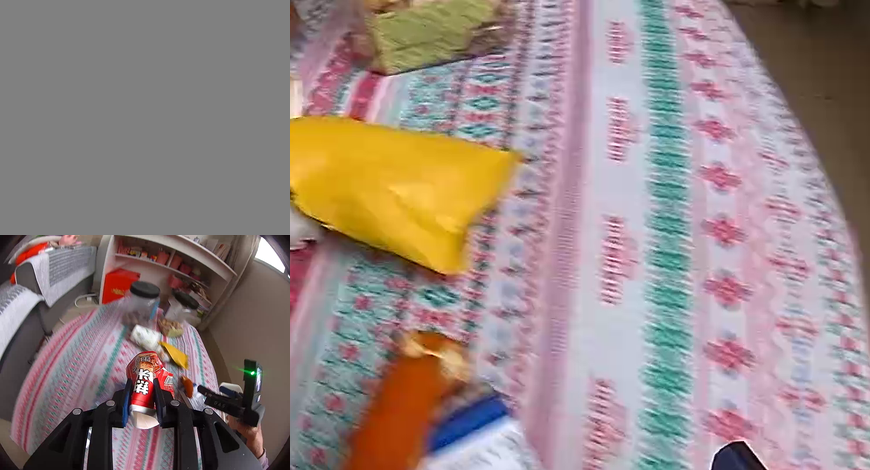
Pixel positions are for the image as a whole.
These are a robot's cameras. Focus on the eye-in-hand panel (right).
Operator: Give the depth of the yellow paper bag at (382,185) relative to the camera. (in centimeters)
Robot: approximately 21 cm
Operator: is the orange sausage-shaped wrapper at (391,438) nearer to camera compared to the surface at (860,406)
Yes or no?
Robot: yes
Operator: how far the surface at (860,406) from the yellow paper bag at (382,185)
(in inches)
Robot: approximately 9 in
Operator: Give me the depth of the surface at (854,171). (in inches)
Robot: approximately 25 in
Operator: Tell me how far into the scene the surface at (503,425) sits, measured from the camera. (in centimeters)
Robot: approximately 16 cm
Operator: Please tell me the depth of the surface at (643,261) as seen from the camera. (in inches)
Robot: approximately 9 in
